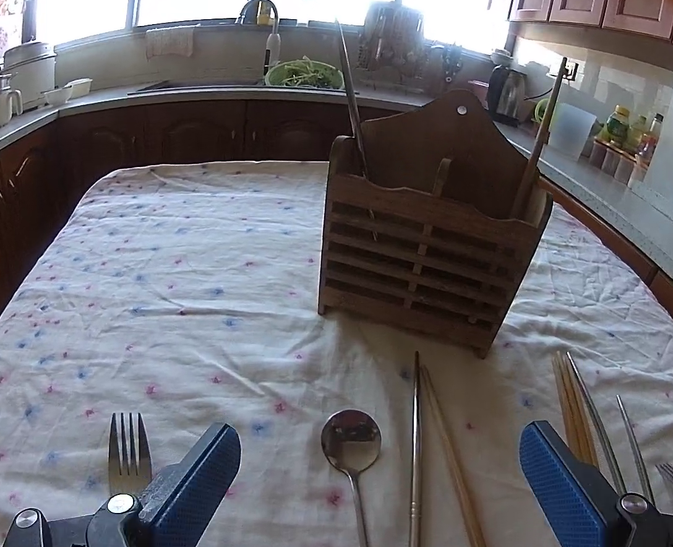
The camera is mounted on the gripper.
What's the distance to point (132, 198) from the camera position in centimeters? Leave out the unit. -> 46.0
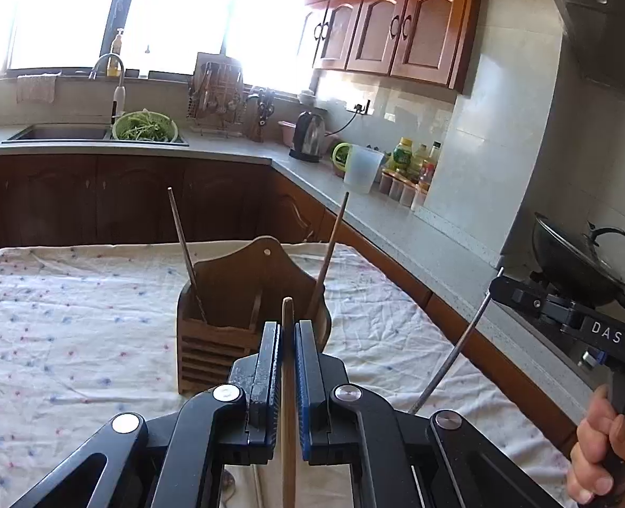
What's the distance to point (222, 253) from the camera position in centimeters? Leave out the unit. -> 59.5
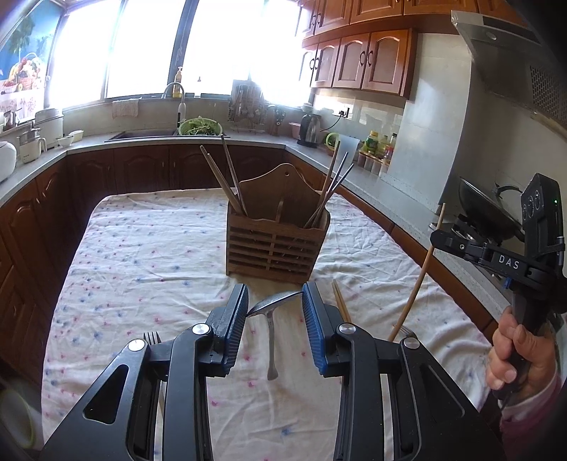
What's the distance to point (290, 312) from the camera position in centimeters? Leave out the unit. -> 31.7
